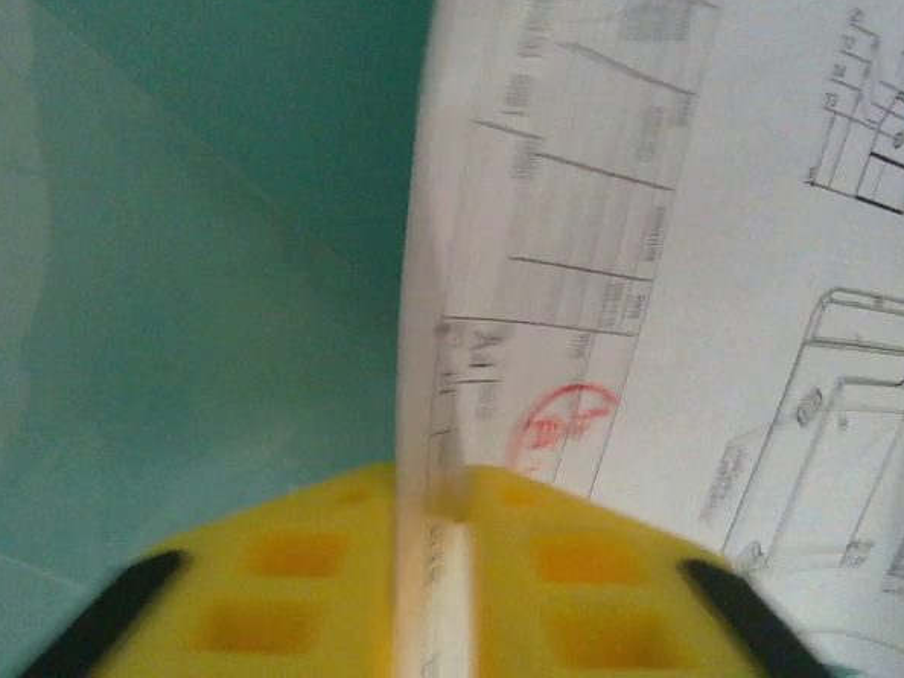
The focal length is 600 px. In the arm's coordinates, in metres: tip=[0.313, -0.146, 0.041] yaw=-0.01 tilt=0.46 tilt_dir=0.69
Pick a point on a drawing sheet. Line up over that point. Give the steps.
Drawing sheet: pixel (661, 285)
Where the gripper would land: (385, 422)
Error right in the picture ~ 0.056 m
Error up in the picture ~ 0.028 m
Picture right, in the arm's axes = (cos(yaw), sin(yaw)) = (cos(-0.01), sin(-0.01)) = (1.000, -0.010)
Picture up, in the arm's axes = (-sin(yaw), cos(yaw)) = (0.010, 1.000)
Move = error right * picture right + error up * picture up = 0.056 * (1.000, -0.010) + 0.028 * (0.010, 1.000) = (0.056, 0.027) m
New position = tip + move = (0.313, -0.146) + (0.056, 0.027) = (0.369, -0.119) m
Distance to move = sqrt(0.056**2 + 0.027**2) = 0.062 m
Already lined up (within 0.02 m)? 0.062 >= 0.02, so no
